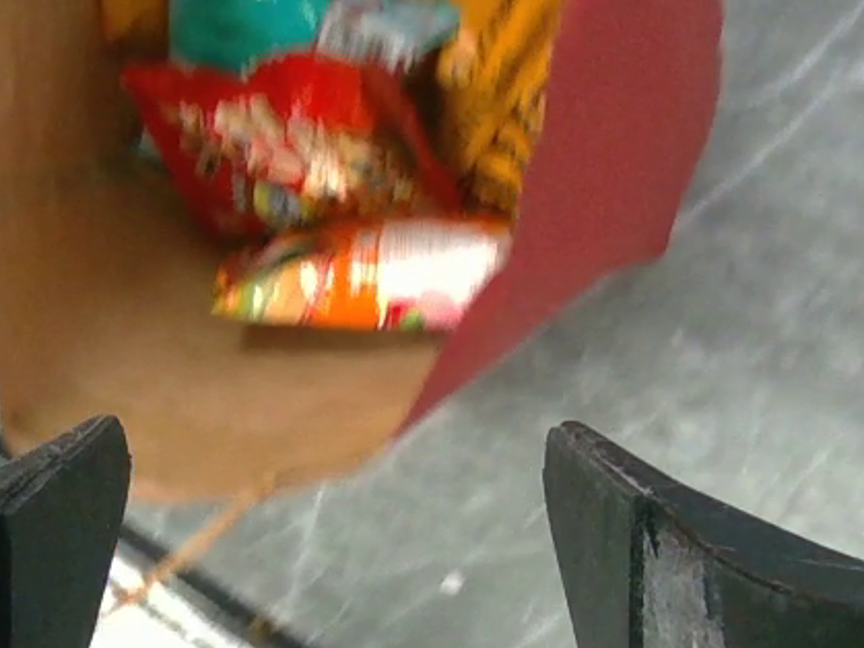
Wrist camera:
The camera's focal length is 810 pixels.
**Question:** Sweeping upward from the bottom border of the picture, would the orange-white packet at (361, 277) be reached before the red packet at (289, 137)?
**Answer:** Yes.

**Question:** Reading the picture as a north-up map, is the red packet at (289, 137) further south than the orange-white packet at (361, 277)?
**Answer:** No.

